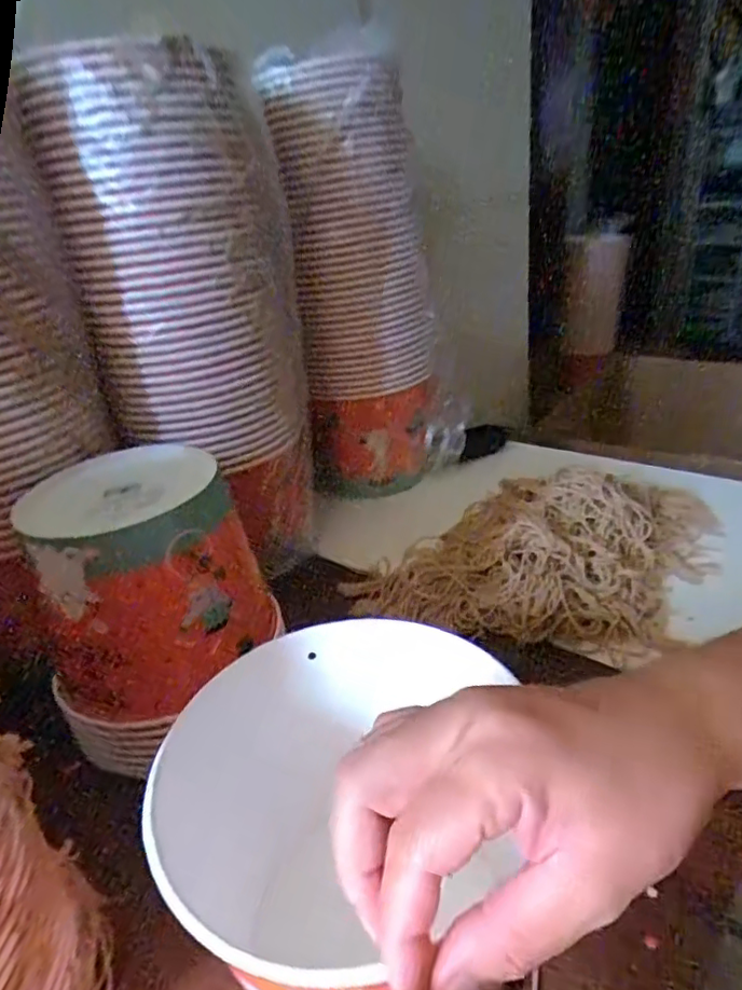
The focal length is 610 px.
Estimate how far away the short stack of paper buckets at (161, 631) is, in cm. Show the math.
Edge pixels: (27, 492), (145, 776)
Real size ~ 21.4 cm
Size in the image = sqrt((145 - 27)**2 + (776 - 492)**2) = 308 px
Depth = focal length * real size / size in the image = 610 * 21.4 / 308 = 42.4 cm
